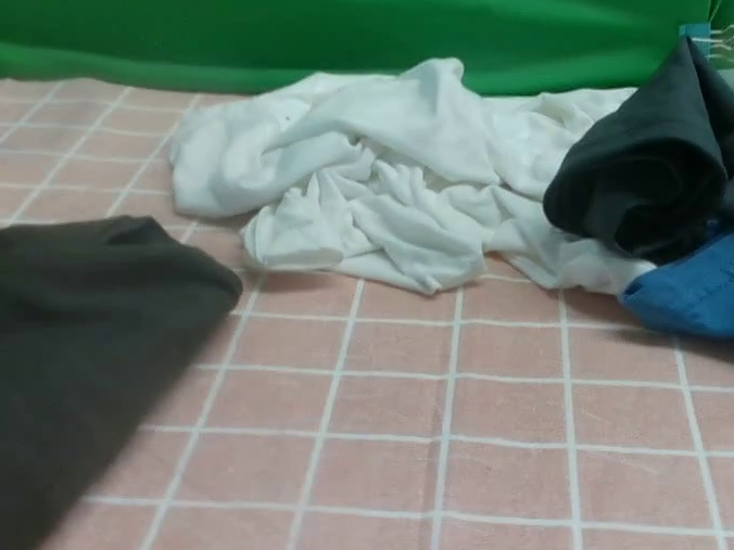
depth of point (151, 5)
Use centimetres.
69.1 cm
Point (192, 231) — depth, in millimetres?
525 mm
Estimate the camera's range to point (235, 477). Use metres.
0.366 m
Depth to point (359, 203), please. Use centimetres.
50.7 cm
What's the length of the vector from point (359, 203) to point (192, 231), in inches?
3.5 in
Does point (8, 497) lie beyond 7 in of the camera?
yep
